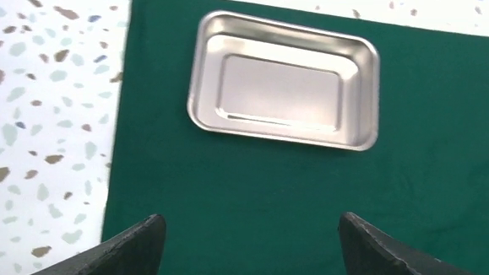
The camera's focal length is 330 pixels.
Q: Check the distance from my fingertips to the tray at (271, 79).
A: Approximately 0.343 meters.
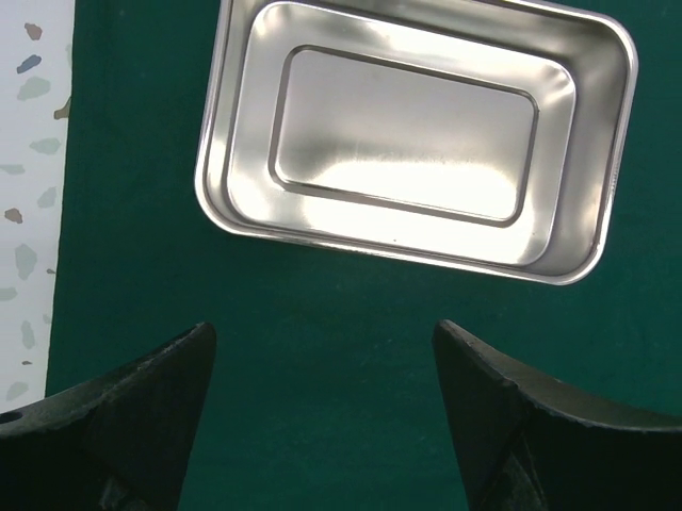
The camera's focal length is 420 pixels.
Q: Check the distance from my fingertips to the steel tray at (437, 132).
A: Approximately 0.186 meters.
